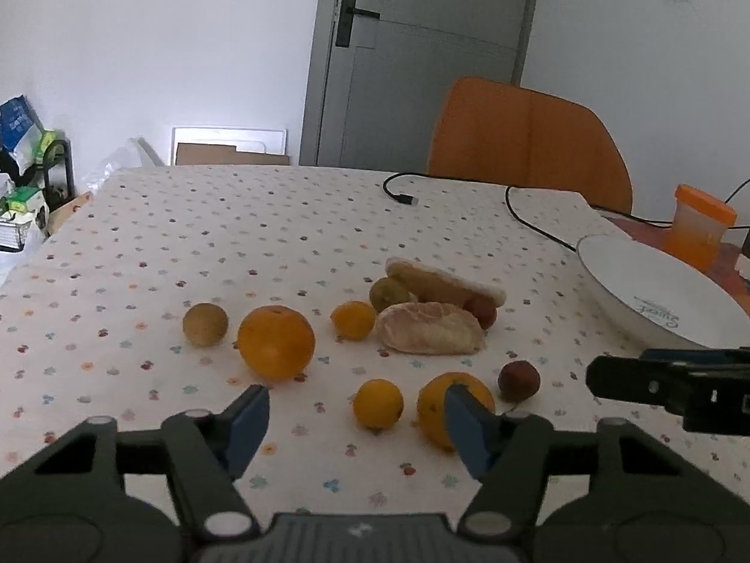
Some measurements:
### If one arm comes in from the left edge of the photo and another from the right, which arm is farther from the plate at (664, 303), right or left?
Left.

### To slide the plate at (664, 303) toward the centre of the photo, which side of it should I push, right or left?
Right.

